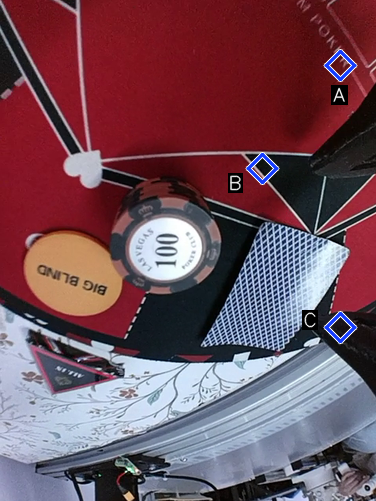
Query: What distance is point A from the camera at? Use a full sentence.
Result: In this image, the depth of point A is roughly 0.084 meters.
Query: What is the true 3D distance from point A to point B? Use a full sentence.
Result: A string stretched from point A to point B would measure 0.062 meters.
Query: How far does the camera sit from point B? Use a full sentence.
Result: The photo places point B at a depth of 0.107 meters.
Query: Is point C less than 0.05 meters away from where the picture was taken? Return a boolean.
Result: False
